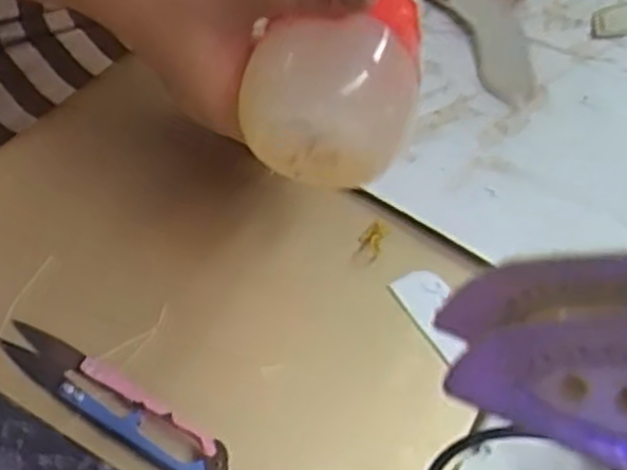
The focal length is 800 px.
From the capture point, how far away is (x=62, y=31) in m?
0.492

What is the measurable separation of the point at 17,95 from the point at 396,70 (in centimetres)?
28.8

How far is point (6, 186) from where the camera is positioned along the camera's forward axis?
345 millimetres

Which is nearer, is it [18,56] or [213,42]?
[213,42]

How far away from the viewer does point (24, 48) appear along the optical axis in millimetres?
482

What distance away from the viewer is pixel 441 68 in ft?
1.509

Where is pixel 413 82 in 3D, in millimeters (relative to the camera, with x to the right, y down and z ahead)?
(36, -55, 296)

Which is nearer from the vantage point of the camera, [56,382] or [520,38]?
[56,382]

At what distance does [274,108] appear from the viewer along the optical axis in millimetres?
295

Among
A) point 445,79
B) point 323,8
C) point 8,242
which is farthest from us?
point 445,79

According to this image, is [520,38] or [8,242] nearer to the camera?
[8,242]

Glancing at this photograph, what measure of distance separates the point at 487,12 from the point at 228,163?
19.9 cm

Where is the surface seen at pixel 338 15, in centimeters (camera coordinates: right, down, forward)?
(0.8, -7.8, 28.6)

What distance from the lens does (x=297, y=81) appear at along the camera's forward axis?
0.974 ft

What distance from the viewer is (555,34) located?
0.501 m

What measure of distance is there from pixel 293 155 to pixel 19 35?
264 millimetres

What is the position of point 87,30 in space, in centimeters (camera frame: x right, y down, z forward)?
(-14.2, -12.9, 48.8)

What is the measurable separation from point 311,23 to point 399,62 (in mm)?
35

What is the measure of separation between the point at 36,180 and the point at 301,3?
0.493ft

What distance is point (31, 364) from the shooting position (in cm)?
29.8

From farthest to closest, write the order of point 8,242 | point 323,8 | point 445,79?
point 445,79
point 8,242
point 323,8

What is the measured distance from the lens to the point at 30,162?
353mm

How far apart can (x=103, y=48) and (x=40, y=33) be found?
0.041 m
